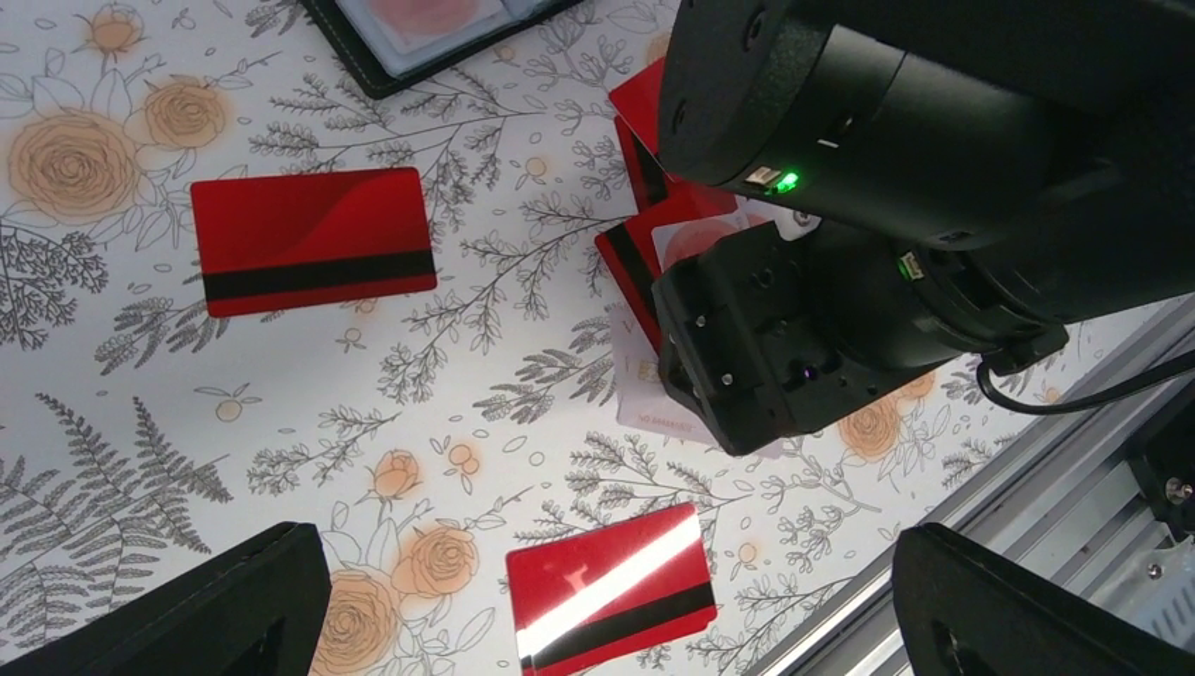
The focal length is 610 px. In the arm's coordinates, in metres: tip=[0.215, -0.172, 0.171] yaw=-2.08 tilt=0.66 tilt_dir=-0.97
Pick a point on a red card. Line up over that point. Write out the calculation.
Red card: at (313, 238)
Going straight down, the gripper lands at: (481, 476)
Error right in the image ~ -0.068 m
Error up in the image ~ 0.096 m
Image right, in the arm's axes = (cos(yaw), sin(yaw)) = (cos(-2.08), sin(-2.08)) = (-0.487, -0.873)
Image up, in the arm's axes = (-sin(yaw), cos(yaw)) = (0.873, -0.487)
Move = error right * image right + error up * image up = -0.068 * (-0.487, -0.873) + 0.096 * (0.873, -0.487) = (0.117, 0.013) m
New position = tip + move = (0.215, -0.172) + (0.117, 0.013) = (0.332, -0.159) m
Length of the move = sqrt(0.117**2 + 0.013**2) = 0.118 m
Lined up already (within 0.02 m)? 0.118 >= 0.02, so no
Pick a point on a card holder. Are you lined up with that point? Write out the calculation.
Card holder: at (400, 38)
Going straight down, the gripper lands at: (481, 476)
Error right in the image ~ -0.039 m
Error up in the image ~ 0.182 m
Image right, in the arm's axes = (cos(yaw), sin(yaw)) = (cos(-2.08), sin(-2.08)) = (-0.487, -0.873)
Image up, in the arm's axes = (-sin(yaw), cos(yaw)) = (0.873, -0.487)
Move = error right * image right + error up * image up = -0.039 * (-0.487, -0.873) + 0.182 * (0.873, -0.487) = (0.178, -0.055) m
New position = tip + move = (0.215, -0.172) + (0.178, -0.055) = (0.393, -0.227) m
Length of the move = sqrt(0.178**2 + (-0.055)**2) = 0.186 m
Lined up (within 0.02 m)? 0.186 >= 0.02, so no
